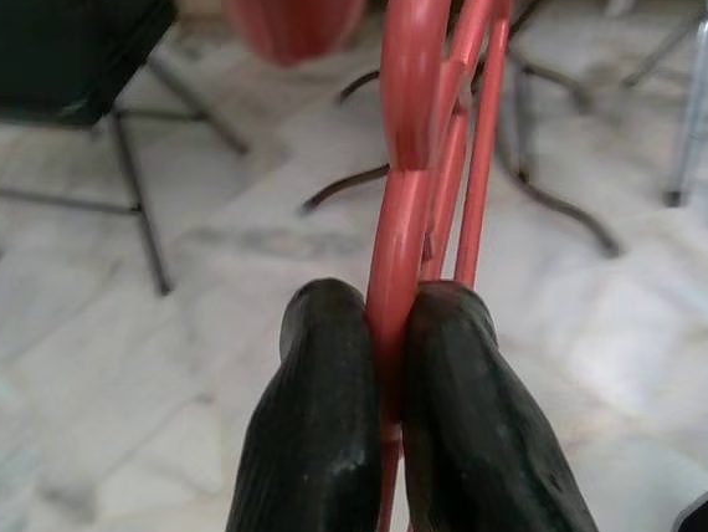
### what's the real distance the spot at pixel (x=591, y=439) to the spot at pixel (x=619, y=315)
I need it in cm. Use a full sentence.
The Euclidean distance from the spot at pixel (x=591, y=439) to the spot at pixel (x=619, y=315) measures 23.8 centimetres.

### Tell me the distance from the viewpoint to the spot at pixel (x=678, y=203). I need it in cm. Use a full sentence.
The camera sees the spot at pixel (x=678, y=203) at a depth of 105.1 centimetres.

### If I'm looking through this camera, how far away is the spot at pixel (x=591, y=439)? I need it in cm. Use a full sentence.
The camera is separated from the spot at pixel (x=591, y=439) by 79.3 centimetres.

